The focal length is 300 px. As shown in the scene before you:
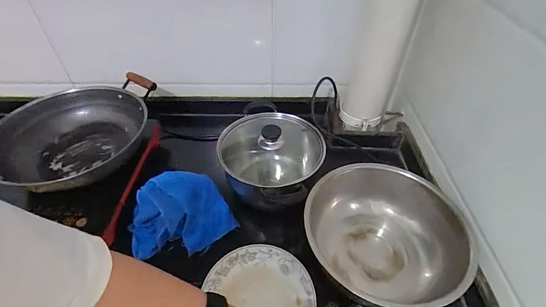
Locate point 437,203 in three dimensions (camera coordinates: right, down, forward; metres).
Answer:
(0.319, 0.097, 0.581)

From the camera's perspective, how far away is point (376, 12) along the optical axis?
0.719 meters

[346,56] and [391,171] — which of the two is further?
[346,56]

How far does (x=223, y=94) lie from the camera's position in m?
0.786

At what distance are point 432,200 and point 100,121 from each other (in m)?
0.739

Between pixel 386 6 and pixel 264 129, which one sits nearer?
pixel 264 129

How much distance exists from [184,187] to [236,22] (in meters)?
0.383

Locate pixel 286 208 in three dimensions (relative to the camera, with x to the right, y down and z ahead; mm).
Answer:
(30, 121, 653)

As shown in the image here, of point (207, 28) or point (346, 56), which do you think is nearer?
point (207, 28)

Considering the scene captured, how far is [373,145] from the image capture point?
0.761m

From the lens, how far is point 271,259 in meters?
0.562

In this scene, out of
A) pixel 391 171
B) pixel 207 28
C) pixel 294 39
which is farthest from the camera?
pixel 294 39

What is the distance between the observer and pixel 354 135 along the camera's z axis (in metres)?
0.758

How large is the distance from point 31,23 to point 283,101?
65.8 cm

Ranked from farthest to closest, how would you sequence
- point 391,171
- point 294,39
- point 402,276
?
point 294,39 → point 391,171 → point 402,276

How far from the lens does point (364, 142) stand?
762 millimetres

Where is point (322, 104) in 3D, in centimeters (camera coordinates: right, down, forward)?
(13.6, -13.6, 82.7)

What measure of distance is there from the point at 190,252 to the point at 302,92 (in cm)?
47.6

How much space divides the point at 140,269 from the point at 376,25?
729mm

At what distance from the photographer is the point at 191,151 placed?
0.798m

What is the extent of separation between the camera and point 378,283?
21.65 inches

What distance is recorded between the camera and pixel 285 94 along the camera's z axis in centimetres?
79.5

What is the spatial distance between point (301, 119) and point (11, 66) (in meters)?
0.799
